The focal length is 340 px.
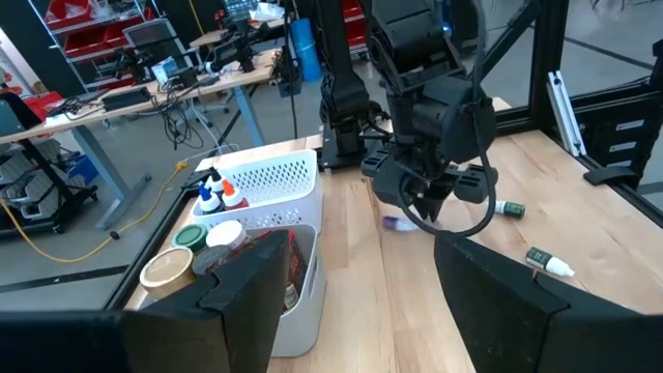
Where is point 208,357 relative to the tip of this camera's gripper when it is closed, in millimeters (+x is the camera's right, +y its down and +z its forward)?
(-31, 8, -55)

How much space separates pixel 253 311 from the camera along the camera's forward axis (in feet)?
0.242

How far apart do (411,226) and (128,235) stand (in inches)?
92.69

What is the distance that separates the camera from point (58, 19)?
12.702 ft

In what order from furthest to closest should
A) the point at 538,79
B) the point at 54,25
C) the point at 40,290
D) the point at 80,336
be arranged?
1. the point at 54,25
2. the point at 40,290
3. the point at 538,79
4. the point at 80,336

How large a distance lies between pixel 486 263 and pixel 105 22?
5141 mm

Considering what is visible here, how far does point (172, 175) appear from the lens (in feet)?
9.559

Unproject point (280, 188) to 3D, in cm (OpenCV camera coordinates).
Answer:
(-10.3, -0.3, 63.8)

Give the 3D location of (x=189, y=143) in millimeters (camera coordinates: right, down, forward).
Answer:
(-1490, -473, 3430)

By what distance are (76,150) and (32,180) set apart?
875mm

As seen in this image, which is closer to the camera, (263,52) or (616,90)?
(616,90)

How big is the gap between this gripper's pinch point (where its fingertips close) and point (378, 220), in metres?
0.422

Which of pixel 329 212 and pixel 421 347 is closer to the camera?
pixel 421 347

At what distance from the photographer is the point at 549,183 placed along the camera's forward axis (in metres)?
0.507

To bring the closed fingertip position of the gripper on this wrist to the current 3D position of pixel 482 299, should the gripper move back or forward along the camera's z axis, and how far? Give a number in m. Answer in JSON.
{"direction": "back", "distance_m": 0.031}

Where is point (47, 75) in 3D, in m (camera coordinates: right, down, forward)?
(-3.705, -1.476, 4.281)

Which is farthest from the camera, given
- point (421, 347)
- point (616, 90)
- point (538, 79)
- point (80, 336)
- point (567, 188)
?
point (616, 90)

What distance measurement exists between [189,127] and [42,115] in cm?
131.2

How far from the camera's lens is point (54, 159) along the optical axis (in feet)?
8.672

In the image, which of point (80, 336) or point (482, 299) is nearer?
point (80, 336)

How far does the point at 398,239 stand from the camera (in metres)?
0.482

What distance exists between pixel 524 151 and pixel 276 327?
61.9 cm

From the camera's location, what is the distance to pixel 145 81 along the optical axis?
2384 millimetres

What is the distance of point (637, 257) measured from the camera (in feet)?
1.228

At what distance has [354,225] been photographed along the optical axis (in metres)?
0.530

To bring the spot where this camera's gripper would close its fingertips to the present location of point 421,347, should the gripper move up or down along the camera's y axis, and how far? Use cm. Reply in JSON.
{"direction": "down", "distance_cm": 14.5}

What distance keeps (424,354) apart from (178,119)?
12.257ft
